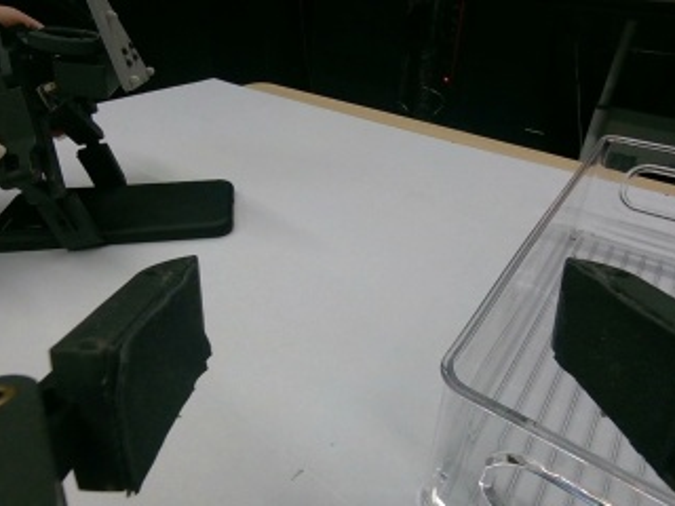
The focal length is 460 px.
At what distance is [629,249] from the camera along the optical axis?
0.319 m

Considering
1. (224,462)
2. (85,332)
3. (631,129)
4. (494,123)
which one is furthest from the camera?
(494,123)

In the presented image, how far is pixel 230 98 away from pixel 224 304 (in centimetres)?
42.8

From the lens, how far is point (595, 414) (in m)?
0.204

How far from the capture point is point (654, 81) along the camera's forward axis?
4.904ft

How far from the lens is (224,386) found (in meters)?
0.216

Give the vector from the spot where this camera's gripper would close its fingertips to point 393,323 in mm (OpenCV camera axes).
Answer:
(22, 33, 143)

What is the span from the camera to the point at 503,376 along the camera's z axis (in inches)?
8.79

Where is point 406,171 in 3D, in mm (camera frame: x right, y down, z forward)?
(64, -75, 425)

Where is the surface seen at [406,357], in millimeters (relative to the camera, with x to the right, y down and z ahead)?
(35, 53, 235)

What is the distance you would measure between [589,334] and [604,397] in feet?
0.039

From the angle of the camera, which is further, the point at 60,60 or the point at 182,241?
the point at 182,241

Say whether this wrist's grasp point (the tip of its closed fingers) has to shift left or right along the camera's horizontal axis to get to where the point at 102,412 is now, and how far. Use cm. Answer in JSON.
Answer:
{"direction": "left", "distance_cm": 4.0}

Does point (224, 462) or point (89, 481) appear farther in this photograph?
point (224, 462)

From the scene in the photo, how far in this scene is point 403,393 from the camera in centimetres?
21.5

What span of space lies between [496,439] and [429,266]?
180 mm

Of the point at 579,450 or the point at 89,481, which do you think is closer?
the point at 89,481

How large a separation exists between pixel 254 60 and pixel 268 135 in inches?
48.96

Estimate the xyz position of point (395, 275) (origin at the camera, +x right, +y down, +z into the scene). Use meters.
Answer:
(0.037, 0.014, 0.293)

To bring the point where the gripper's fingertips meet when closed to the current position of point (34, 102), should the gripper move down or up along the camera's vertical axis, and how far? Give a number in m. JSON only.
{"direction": "up", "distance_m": 0.095}

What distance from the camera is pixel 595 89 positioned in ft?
5.537

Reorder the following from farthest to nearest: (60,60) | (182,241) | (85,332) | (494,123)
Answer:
(494,123) → (182,241) → (60,60) → (85,332)

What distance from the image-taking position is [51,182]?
272 millimetres

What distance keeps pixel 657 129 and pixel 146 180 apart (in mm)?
1601

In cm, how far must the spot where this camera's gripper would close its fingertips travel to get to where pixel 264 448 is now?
11.6

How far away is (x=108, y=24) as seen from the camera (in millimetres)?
271

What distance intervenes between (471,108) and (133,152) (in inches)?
74.32
